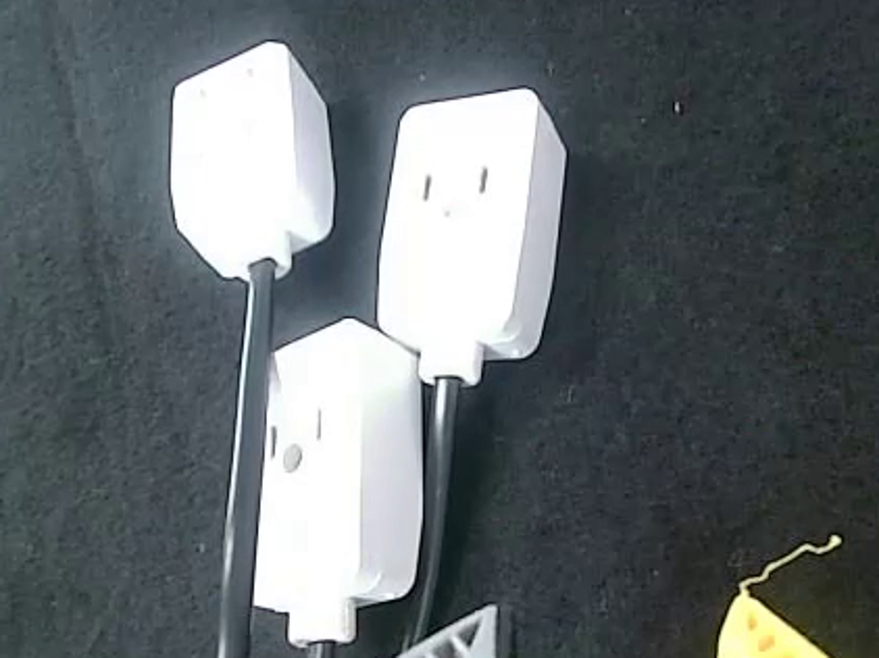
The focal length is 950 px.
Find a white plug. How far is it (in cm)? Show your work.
Position in the image: (480, 161)
Opposite edges: (455, 376), (484, 96)
Apparent size = sqrt((484 - 455)**2 + (376 - 96)**2) = 281 px
Actual size ~ 5.4 cm
Depth = focal length * actual size / apparent size = 950 * 5.4 / 281 = 18.3 cm
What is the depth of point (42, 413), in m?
0.215
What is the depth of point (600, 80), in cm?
19.6
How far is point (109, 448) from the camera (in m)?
0.206
